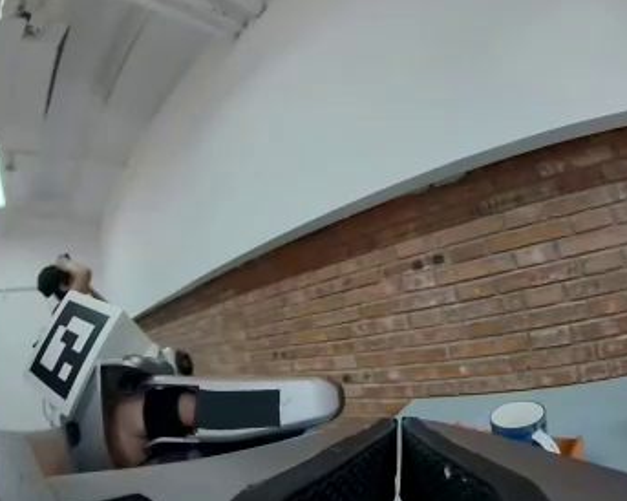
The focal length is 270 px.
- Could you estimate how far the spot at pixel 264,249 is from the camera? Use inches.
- 47.3 inches
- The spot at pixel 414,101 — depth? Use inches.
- 28.4 inches
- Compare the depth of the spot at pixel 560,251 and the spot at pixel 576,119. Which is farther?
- the spot at pixel 560,251
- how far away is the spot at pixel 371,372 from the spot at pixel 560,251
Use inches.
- 28.7 inches
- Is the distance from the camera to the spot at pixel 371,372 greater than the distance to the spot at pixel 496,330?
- yes
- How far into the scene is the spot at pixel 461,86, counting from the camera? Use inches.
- 24.7 inches
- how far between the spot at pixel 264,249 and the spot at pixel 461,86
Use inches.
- 36.5 inches
